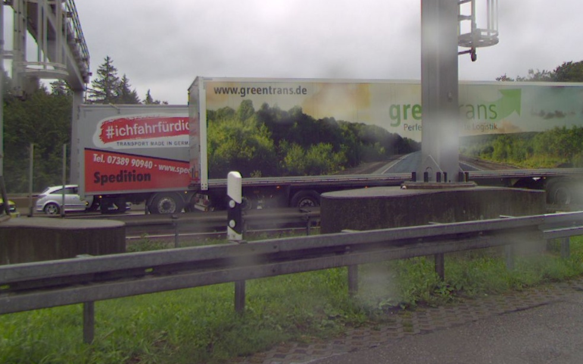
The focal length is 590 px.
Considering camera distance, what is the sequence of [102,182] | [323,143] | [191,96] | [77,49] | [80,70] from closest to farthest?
[191,96]
[323,143]
[102,182]
[77,49]
[80,70]

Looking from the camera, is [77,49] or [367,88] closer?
[367,88]

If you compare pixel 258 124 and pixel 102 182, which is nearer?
pixel 258 124

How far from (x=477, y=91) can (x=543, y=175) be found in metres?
3.40

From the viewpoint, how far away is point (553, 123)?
1863 cm

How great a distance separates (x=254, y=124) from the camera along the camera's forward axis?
52.2 ft

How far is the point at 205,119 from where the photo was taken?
1553cm

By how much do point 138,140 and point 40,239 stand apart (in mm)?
11136

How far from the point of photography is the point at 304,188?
1636cm

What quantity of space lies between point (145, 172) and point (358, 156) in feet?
24.0

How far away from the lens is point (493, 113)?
18.0m

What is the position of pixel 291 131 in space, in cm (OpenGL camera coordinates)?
(-1, 136, -1615)

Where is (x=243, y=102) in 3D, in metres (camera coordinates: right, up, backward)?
(-1.31, 2.08, -15.80)

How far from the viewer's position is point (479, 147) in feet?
58.6

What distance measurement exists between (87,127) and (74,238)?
11.1 metres

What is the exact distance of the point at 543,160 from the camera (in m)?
18.5

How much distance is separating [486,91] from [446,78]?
366 inches

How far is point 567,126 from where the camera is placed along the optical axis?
61.7 feet

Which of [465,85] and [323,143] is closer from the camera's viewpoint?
[323,143]

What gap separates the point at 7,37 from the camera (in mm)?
8682

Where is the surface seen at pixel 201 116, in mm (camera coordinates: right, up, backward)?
(-2401, 1700, -15517)

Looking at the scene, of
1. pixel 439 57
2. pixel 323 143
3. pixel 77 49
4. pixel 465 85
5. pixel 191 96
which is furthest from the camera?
pixel 77 49

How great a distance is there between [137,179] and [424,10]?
41.8 ft
